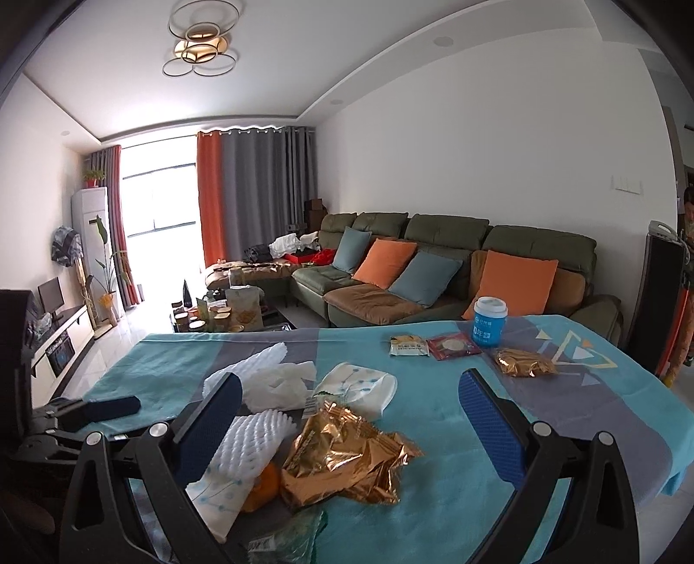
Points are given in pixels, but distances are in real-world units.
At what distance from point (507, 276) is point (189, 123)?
3.80 meters

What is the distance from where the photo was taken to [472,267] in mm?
1463

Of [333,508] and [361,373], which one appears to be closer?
[333,508]

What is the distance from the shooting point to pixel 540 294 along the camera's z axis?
1020 mm

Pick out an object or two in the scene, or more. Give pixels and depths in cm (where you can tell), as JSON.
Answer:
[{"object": "foam net", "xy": [252, 443]}, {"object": "green sofa", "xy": [457, 283], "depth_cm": 154.2}, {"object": "green wrapper", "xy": [291, 534]}, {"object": "pale snack packet", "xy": [406, 346], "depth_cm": 40.6}, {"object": "orange peel", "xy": [263, 486], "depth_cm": 16.9}, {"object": "blue lidded cup", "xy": [489, 321], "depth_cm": 39.1}]

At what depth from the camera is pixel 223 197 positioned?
323.6 centimetres

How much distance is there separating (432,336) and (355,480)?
31.4 cm

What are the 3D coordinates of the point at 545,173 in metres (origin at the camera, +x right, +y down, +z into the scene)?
(1.202, -0.783, 1.162)

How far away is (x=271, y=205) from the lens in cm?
359.5

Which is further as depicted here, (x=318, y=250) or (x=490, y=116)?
(x=318, y=250)

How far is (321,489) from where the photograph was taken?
6.75 inches

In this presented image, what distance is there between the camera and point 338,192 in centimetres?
332.5

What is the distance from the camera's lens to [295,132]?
3438 millimetres

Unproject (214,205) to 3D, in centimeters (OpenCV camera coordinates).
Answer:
(-186.0, -132.2, 317.9)

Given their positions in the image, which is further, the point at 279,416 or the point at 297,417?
the point at 297,417

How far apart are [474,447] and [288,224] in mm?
3942

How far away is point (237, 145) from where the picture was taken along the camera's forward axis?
310.2 cm

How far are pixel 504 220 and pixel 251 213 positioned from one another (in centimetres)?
322.3
